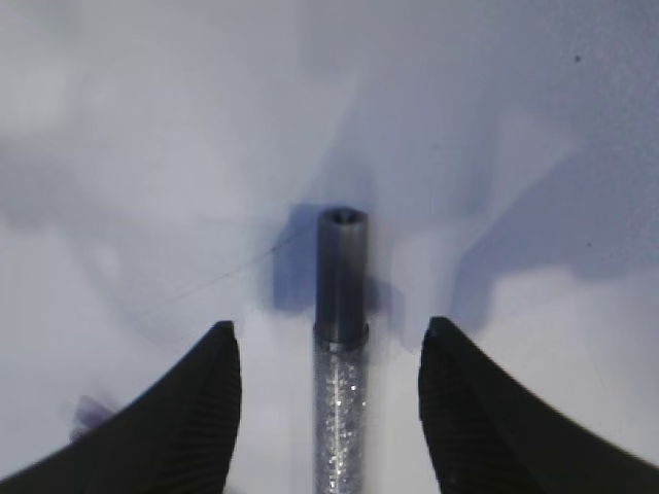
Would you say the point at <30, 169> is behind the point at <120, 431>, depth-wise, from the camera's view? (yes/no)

yes

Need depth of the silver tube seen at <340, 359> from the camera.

12.1 cm

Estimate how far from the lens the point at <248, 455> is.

15.4 cm

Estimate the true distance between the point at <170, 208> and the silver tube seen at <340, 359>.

5.6 cm

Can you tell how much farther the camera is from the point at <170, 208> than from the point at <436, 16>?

2.4 cm

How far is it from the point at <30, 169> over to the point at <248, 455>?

10.1 cm

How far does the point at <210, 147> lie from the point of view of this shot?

11.9 cm

